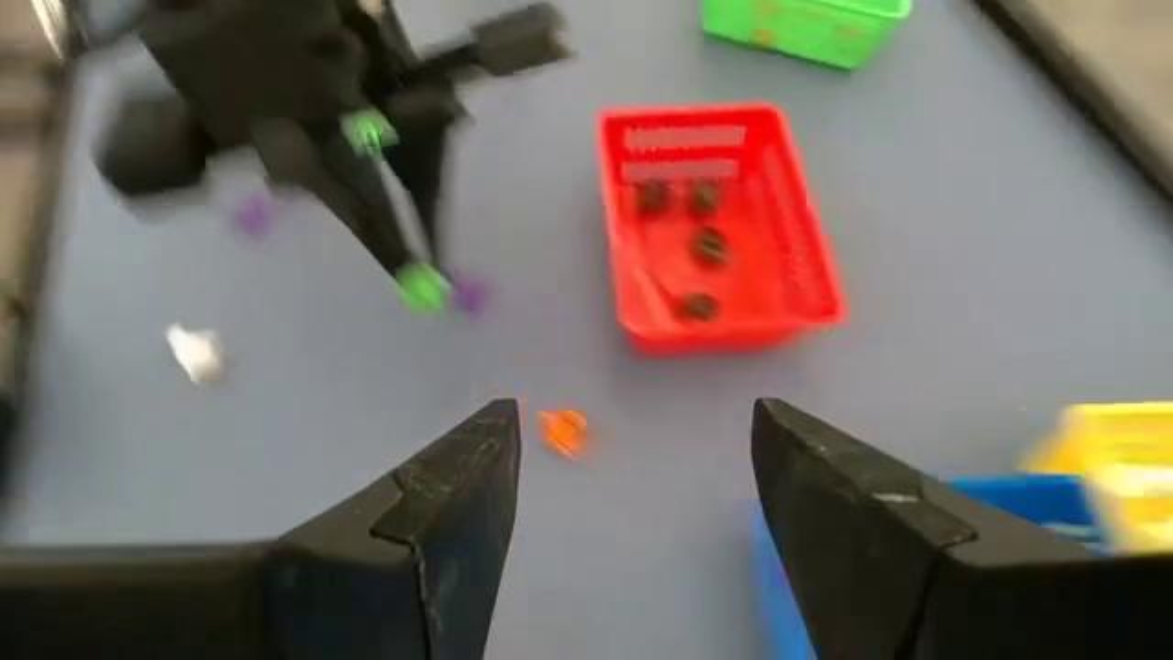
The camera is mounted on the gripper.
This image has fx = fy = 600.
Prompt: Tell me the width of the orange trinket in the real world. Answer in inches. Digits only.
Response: 1.0

